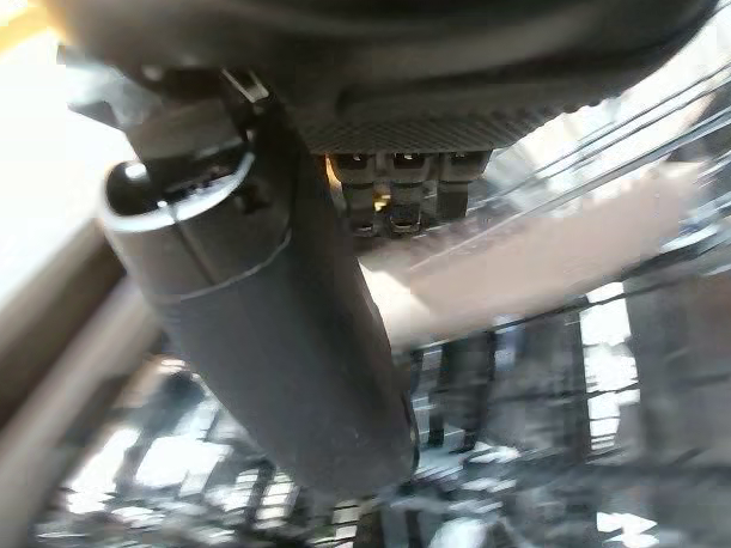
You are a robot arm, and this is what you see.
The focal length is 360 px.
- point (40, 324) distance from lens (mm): 126
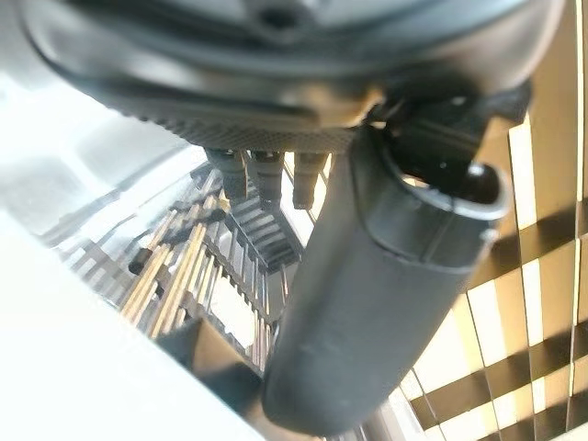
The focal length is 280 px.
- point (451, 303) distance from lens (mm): 60
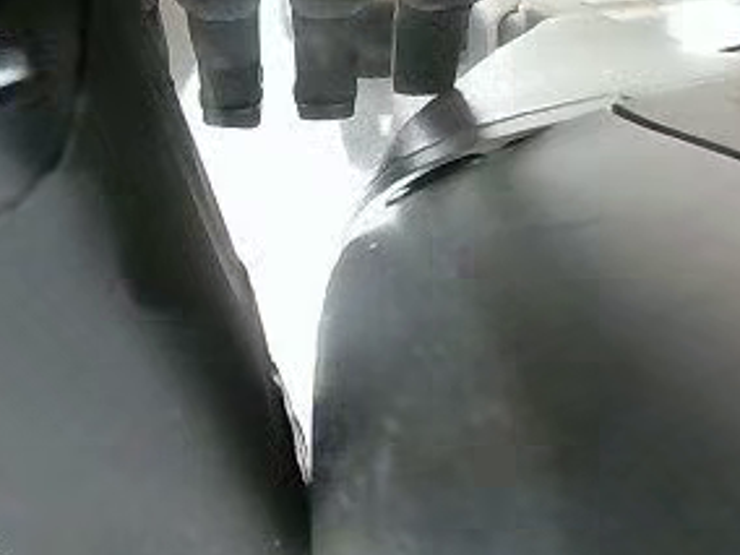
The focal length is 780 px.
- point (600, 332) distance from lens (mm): 66
